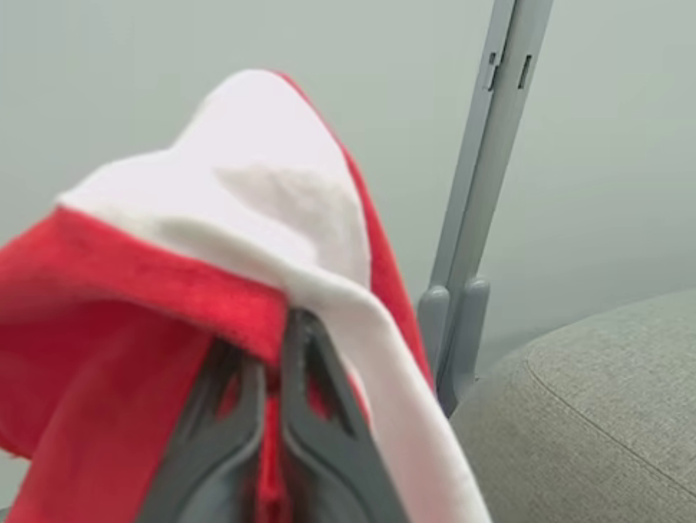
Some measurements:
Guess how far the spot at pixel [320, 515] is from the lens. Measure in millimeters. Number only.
70

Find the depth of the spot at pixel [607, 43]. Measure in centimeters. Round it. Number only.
81

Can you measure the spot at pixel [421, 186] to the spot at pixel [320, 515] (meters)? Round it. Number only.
0.68

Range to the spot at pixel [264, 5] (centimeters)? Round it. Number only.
55

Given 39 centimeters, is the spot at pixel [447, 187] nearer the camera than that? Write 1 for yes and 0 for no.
0

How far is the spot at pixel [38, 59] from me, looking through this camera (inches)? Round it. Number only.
18

